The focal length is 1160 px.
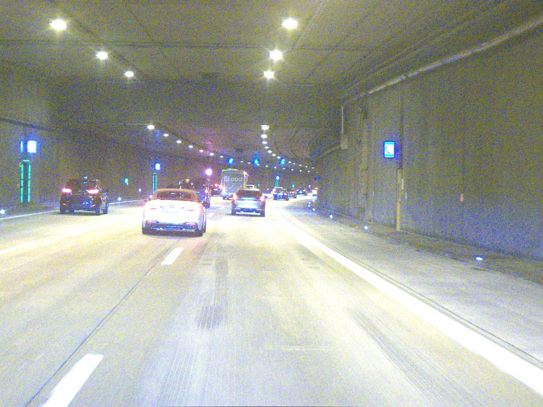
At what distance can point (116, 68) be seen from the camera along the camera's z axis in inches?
2202

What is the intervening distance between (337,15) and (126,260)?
41.0 ft

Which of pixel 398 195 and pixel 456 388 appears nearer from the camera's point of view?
pixel 456 388

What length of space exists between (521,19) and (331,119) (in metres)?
39.6

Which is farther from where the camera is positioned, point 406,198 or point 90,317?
point 406,198

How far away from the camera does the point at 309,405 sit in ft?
26.5

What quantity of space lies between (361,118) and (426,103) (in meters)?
23.1

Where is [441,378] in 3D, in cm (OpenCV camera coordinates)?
(135, 139, 928)

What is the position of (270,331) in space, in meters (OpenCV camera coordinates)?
(-0.01, 1.33, 12.15)

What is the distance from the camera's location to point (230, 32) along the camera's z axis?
37520 mm

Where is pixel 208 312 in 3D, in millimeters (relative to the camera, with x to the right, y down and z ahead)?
(-758, 1308, 13977)

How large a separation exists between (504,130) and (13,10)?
14092 mm

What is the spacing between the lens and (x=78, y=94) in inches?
2575

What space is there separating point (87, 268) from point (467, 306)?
7.64m

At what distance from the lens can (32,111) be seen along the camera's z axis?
54.4 metres

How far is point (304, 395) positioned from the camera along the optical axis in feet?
27.9

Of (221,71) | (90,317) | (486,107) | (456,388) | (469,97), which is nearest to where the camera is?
(456,388)

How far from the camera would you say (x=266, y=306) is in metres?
14.7

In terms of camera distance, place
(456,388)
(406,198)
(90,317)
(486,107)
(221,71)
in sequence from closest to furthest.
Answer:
(456,388)
(90,317)
(486,107)
(406,198)
(221,71)

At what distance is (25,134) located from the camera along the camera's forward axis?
5256cm

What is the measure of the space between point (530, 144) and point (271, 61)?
26.4 meters

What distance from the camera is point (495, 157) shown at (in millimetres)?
28251
